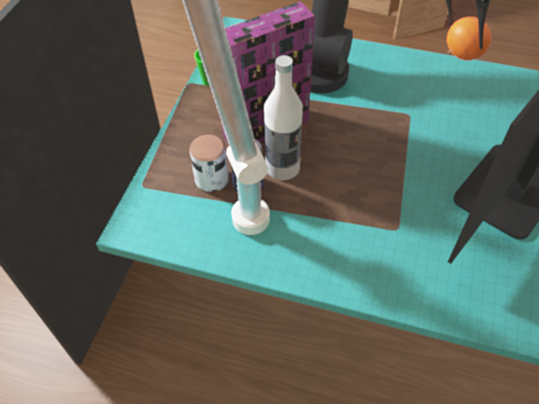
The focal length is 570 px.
Kindly provide the distance between the can at (209, 162) and the bottle at (283, 124). [cm] Round it. Say it as you would aloud.
seventeen centimetres
What distance is the can at (209, 162) from the camera at, in cm? Round it. Say it as you would aloud.
one hundred seventeen centimetres
Camera-to-bottle at (283, 124) range, in cm? Round it. Say it as you would aloud.
one hundred thirteen centimetres
Please identify which of the spot at (280, 2) and the spot at (253, 191) is nearest the camera.
the spot at (253, 191)
What distance is the spot at (254, 35) from the camera at, in cm? Round it. Say it as you would aloud.
one hundred eleven centimetres
